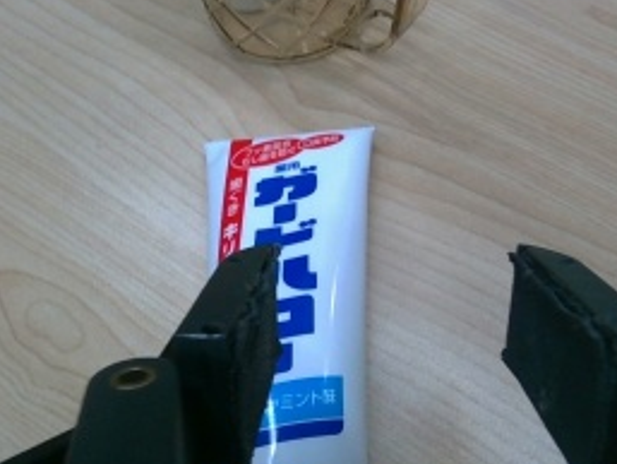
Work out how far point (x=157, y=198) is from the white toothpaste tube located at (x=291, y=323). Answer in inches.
3.4 inches
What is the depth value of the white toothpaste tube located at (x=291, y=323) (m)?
0.135 metres
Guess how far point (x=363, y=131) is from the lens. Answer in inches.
7.3 inches
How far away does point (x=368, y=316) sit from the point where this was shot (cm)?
16.5 centimetres
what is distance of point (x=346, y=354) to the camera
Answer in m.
0.131 metres
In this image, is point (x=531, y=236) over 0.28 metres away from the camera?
no
